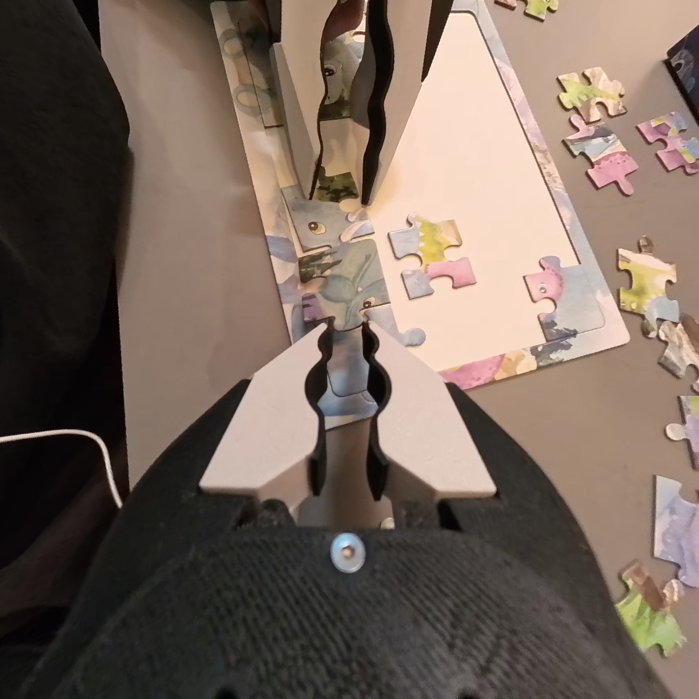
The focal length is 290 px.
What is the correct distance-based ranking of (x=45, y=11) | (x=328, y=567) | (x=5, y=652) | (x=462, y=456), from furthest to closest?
1. (x=5, y=652)
2. (x=45, y=11)
3. (x=462, y=456)
4. (x=328, y=567)

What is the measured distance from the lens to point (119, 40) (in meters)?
0.191

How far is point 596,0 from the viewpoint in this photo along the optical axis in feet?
0.861

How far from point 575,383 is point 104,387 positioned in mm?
275

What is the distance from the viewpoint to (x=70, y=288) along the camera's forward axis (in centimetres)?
13.7

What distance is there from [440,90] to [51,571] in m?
0.398

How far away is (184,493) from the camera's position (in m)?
0.062

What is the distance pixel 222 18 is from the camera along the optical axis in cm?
20.4

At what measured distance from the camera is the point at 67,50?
135mm

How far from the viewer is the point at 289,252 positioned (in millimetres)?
177

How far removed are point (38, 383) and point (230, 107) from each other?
0.194 meters

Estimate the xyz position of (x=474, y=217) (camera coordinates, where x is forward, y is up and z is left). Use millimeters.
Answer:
(199, 90, -85)

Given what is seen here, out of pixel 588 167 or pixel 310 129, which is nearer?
pixel 310 129

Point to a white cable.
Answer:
(74,433)

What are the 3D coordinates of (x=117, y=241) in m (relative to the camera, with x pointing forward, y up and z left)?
(0.166, 0.061, 0.131)

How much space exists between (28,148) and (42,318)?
7.1 cm

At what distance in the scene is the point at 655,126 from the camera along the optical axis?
0.784 feet

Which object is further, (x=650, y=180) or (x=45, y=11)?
(x=650, y=180)
